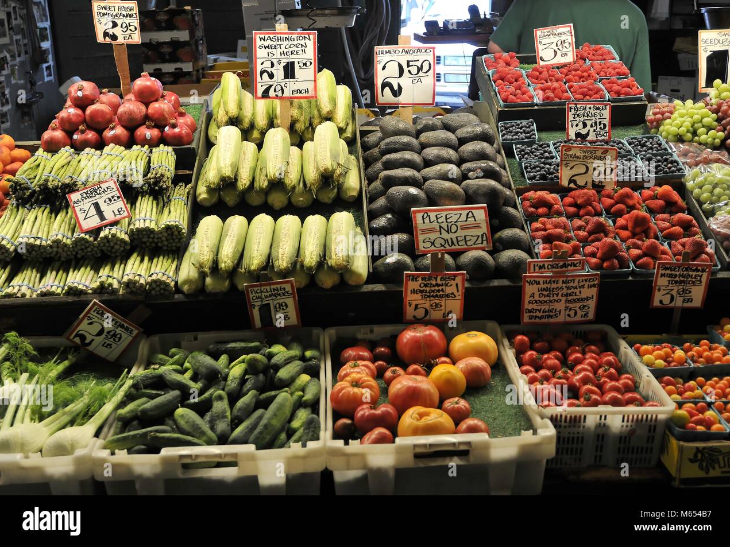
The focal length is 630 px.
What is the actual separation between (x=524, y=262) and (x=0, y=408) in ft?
6.65

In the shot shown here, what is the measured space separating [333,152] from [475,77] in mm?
2459

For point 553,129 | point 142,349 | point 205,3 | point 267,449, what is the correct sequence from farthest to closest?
point 205,3 > point 553,129 > point 142,349 > point 267,449

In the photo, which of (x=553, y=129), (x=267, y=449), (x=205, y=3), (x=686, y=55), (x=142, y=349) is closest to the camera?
(x=267, y=449)

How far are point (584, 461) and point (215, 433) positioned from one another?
125 cm

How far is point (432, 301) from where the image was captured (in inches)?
100

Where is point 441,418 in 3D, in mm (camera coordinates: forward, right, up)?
(2034, 248, -466)

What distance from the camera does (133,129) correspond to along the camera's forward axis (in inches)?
129

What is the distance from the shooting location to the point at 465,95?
746cm

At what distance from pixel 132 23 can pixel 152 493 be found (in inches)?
99.1

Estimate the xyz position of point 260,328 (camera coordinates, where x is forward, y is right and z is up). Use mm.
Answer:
(2535, -418, -221)

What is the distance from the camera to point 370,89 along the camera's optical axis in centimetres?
837

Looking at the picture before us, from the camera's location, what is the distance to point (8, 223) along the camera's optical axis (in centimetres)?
274

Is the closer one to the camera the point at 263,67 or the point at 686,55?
the point at 263,67

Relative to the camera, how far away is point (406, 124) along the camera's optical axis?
132 inches

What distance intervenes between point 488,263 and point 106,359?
5.21 ft

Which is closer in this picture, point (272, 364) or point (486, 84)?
point (272, 364)

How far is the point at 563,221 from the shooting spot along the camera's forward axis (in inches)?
113

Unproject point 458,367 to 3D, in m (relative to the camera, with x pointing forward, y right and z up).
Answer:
(2.34, 0.35, -0.35)

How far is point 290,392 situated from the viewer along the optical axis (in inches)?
86.4

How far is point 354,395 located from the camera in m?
2.13

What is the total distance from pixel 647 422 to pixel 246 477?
1324 millimetres

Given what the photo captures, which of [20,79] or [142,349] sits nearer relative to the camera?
[142,349]
